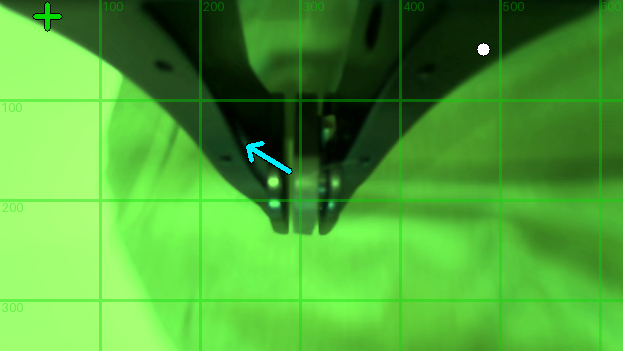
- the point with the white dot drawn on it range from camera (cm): 5
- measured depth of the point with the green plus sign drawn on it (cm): 5
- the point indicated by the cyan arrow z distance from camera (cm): 8
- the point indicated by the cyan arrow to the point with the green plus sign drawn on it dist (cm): 4
